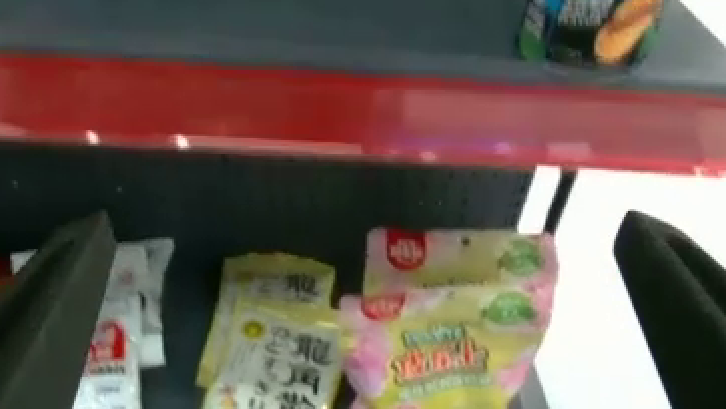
[request] Given the surface at (258, 292) and the surface at (457, 258), return the one farther from the camera.
[reply] The surface at (258, 292).
[request] Which is nearer in depth, the surface at (106, 28) or the surface at (238, 316)?
[reply] The surface at (106, 28).
[request] closer to camera: the surface at (487, 104) or the surface at (419, 12)?
[reply] The surface at (487, 104).
[request] How far is the surface at (78, 190) located from the surface at (238, 316)? (Unit: meters)
[reply] Roughly 0.242 meters.
[request] Checking: how far is the surface at (78, 190) from my camera right now? (Unit: meters)
[reply] Roughly 0.748 meters.
